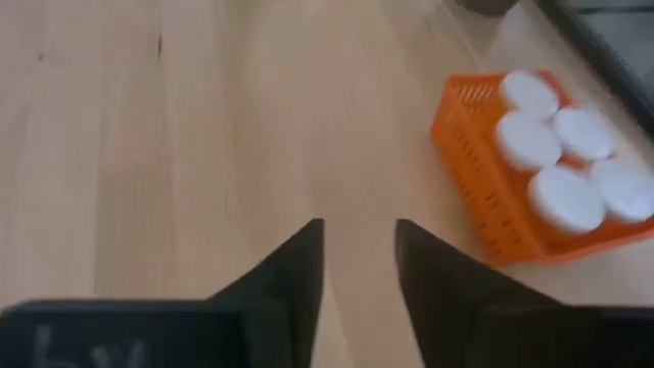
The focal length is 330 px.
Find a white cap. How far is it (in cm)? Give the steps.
Location: (566, 199)
Endpoints: (537, 173), (596, 227)
Apparent size = sqrt((596 - 537)^2 + (227 - 173)^2) = 80 px
Physical size ≈ 4.9 cm
Distance = focal length * physical size / apparent size = 330 * 4.9 / 80 = 20.2 cm
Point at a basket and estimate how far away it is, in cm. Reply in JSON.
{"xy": [521, 239], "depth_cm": 21.7}
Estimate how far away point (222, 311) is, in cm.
3.5
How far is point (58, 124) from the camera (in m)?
0.239
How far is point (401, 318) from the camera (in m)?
0.219
